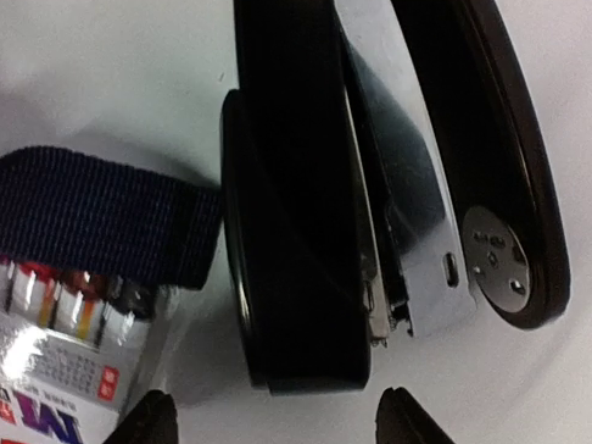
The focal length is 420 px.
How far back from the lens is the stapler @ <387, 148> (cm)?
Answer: From the viewpoint of this photo, the stapler @ <387, 148> is 8.3 cm away.
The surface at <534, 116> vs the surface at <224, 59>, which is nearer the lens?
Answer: Of the surface at <224, 59> and the surface at <534, 116>, the one nearer the lens is the surface at <534, 116>.
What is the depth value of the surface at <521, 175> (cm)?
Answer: From the viewpoint of this photo, the surface at <521, 175> is 7.7 cm away.
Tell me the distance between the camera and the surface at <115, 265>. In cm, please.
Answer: The photo places the surface at <115, 265> at a depth of 8.8 cm.
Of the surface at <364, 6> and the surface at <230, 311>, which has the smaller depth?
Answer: Depth-wise, of the surface at <364, 6> and the surface at <230, 311>, the nearer is the surface at <364, 6>.
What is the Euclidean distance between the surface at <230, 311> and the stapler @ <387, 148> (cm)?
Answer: A string stretched from the surface at <230, 311> to the stapler @ <387, 148> would measure 5.4 cm.
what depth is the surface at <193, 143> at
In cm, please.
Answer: The surface at <193, 143> lies at roughly 9.7 cm from the camera.
